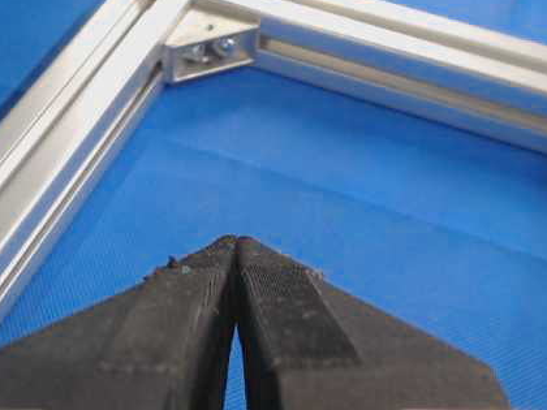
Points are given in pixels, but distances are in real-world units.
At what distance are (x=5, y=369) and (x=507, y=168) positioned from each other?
27.9 centimetres

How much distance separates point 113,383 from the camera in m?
0.070

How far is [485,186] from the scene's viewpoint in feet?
1.041

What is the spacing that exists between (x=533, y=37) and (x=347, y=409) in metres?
0.348

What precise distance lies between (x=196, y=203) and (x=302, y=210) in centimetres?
3.8

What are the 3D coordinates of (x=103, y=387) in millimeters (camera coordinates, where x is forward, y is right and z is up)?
(70, -14, -16)

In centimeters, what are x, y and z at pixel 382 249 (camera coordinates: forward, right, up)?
(29.0, 3.8, -1.5)

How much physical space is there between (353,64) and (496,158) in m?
0.067

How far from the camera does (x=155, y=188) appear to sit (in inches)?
11.73

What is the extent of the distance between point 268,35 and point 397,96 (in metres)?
0.058

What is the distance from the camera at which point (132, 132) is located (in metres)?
0.315

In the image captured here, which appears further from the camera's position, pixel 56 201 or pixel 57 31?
pixel 57 31

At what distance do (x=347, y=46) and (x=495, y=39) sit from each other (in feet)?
0.189

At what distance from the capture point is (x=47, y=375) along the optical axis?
7.1cm

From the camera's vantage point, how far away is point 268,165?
0.312 meters

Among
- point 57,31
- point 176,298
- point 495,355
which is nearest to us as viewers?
point 176,298

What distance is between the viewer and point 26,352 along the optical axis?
7.7 cm

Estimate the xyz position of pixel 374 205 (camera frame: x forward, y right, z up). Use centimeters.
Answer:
(30.4, 3.7, 0.0)

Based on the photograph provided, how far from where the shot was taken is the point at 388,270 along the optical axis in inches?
11.20

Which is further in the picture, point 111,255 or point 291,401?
point 111,255

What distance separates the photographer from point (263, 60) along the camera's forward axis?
0.343 metres

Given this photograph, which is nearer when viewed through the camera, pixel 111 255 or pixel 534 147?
pixel 111 255

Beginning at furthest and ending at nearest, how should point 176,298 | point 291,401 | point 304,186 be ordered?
point 304,186 > point 176,298 > point 291,401
